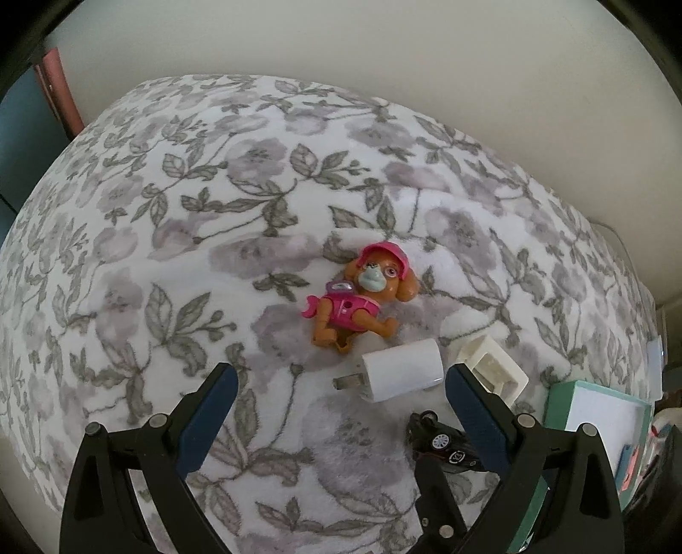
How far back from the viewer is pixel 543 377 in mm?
169

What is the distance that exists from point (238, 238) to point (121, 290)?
0.364ft

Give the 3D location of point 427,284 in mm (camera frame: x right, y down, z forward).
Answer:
(66, -6, 188)

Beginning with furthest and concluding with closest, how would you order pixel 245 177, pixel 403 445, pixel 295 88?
pixel 295 88, pixel 245 177, pixel 403 445

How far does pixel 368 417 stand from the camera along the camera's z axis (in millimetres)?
155

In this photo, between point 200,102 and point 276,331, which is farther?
point 200,102

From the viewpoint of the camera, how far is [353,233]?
0.605 ft

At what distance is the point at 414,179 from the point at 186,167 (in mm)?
234

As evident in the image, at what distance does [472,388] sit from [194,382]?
0.537ft

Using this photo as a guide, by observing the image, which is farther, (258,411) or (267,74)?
(267,74)

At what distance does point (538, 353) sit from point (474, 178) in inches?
7.60

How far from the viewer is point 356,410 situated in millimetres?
156

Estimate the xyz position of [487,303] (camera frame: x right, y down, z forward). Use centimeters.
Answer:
(12.0, 0.9, 18.9)

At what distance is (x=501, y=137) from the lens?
0.882 feet

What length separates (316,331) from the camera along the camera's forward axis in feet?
0.50

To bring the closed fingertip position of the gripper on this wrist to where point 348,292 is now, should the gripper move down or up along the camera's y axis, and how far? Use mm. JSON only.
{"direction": "up", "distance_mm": 35}

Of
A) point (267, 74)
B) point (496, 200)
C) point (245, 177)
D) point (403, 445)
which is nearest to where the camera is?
point (403, 445)

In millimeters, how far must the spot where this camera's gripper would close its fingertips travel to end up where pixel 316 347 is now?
41

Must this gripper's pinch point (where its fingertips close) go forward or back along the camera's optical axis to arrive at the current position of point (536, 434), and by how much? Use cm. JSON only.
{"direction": "back", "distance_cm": 7.6}

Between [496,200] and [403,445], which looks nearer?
[403,445]

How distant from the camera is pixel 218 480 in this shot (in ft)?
0.42

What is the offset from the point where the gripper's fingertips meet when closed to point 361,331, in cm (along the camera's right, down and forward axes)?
(1.4, -1.0, 3.5)

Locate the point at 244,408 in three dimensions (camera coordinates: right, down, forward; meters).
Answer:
(-0.061, 0.074, 0.149)

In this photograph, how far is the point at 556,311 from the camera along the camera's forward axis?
0.20 m

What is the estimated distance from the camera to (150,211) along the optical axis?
0.640 feet

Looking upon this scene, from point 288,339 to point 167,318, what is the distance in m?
0.09

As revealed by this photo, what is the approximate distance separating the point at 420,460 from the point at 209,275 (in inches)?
7.11
